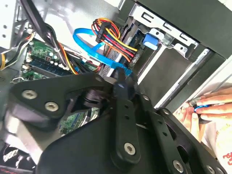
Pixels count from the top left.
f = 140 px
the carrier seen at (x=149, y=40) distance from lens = 16.1 cm
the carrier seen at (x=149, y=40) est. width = 1.8 cm
